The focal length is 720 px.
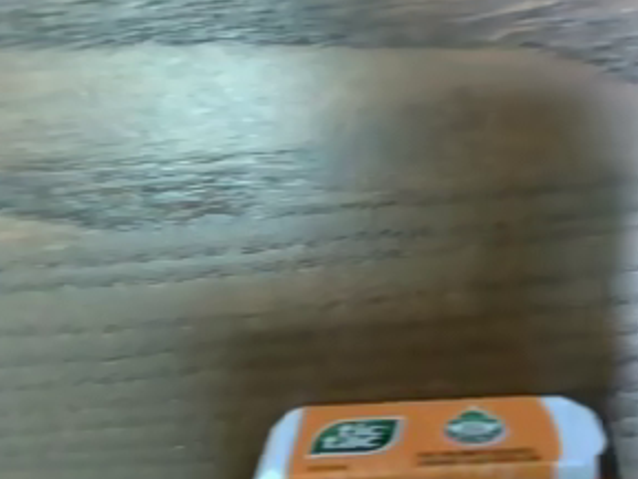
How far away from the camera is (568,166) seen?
0.252 feet

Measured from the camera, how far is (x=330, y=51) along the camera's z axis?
0.077 metres

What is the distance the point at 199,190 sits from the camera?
8.3 centimetres

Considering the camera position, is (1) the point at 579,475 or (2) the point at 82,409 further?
(2) the point at 82,409

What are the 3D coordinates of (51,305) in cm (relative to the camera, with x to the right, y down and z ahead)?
(-3.1, 0.8, 9.0)

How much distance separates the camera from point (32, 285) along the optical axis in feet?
0.293

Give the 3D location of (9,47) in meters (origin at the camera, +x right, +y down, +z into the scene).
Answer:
(-0.032, -0.020, 0.082)

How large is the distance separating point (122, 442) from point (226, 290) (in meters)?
0.026

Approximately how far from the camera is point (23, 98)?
0.272ft

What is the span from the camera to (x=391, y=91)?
0.253ft

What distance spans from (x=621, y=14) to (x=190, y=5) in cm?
4.4

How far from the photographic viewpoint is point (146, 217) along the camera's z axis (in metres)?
0.085

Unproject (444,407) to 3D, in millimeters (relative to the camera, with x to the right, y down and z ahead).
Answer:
(15, 20, 84)

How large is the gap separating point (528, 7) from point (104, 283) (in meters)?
0.057

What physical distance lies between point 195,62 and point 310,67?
0.040 feet

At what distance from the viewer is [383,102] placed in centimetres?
7.8

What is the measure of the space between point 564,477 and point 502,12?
0.161 ft

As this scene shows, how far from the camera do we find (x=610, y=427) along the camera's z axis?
0.084 metres

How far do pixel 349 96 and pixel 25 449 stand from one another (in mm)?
62
